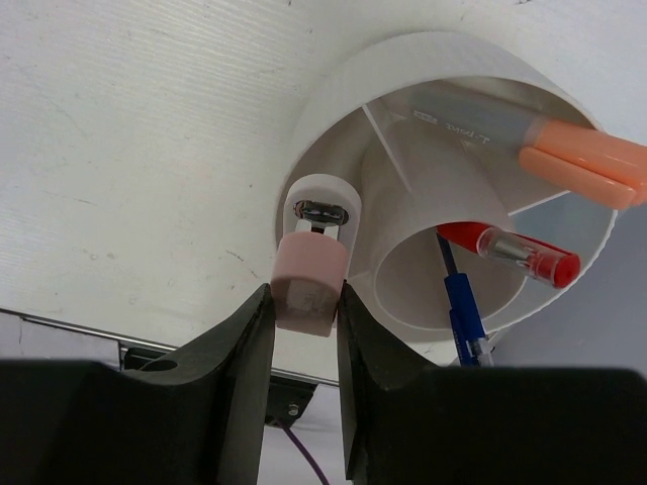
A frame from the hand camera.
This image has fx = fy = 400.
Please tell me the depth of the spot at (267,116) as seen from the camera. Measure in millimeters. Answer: Approximately 240 millimetres.
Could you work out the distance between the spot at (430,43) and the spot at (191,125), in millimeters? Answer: Approximately 151 millimetres.
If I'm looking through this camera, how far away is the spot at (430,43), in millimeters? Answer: Approximately 161 millimetres.
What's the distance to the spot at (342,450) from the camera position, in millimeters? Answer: Approximately 541 millimetres.
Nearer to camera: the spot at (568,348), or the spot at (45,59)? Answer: The spot at (45,59).
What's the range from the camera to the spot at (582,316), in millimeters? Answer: Approximately 332 millimetres.
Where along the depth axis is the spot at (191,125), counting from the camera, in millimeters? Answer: Approximately 245 millimetres.
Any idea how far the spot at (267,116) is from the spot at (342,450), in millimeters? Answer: Approximately 471 millimetres.
